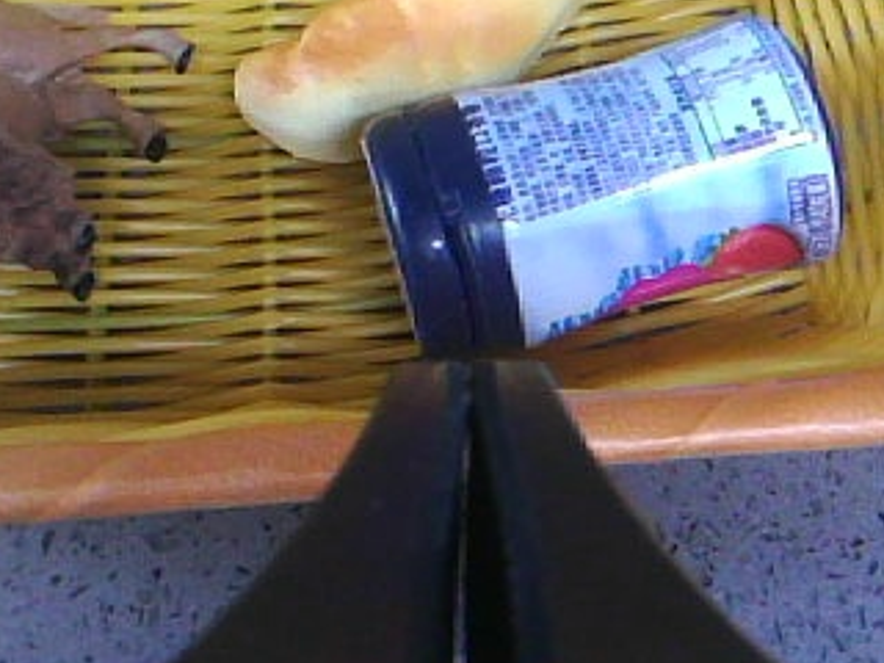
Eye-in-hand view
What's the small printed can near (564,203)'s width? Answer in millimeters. 43 millimeters or so.
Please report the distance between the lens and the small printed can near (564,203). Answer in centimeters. The camera is 23.3 centimeters from the small printed can near (564,203).
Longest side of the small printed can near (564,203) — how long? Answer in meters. About 0.079 meters.
